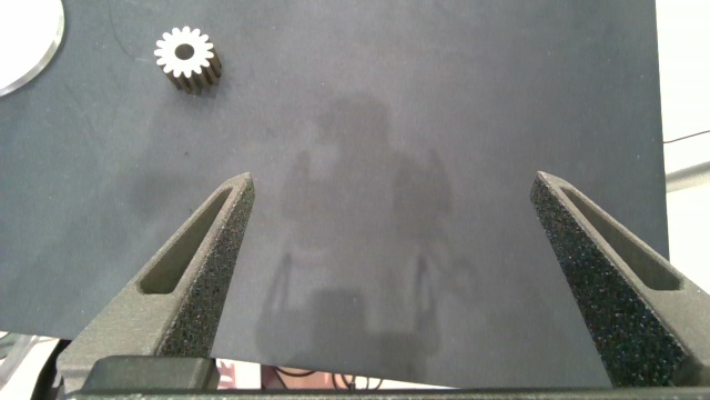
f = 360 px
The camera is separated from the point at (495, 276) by 28.1cm.
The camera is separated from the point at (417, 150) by 29.6cm.
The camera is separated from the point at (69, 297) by 24.7cm.
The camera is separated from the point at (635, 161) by 31.4cm.
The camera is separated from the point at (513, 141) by 30.6cm.
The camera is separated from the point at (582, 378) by 27.1cm.
